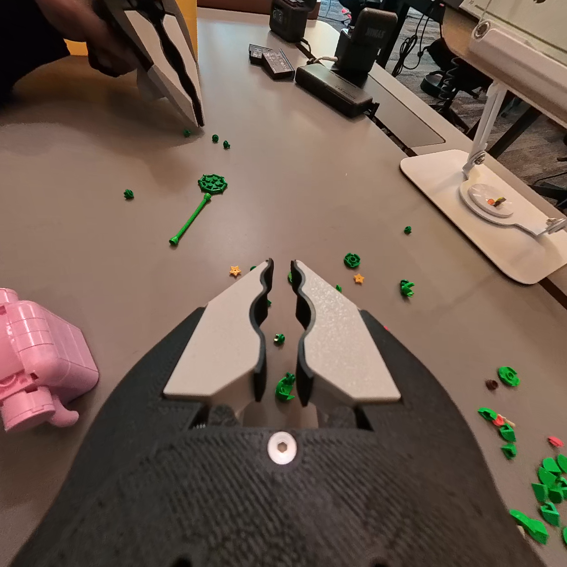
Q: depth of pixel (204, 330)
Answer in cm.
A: About 8.4 cm.
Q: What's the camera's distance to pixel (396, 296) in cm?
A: About 22.8 cm.
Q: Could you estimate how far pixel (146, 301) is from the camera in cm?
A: About 18.2 cm.
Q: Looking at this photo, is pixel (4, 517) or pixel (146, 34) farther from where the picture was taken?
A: Pixel (146, 34).
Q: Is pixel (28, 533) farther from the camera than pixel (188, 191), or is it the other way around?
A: Pixel (188, 191).
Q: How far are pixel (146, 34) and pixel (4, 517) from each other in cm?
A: About 37.8 cm.
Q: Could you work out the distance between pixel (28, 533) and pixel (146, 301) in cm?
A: About 12.8 cm.
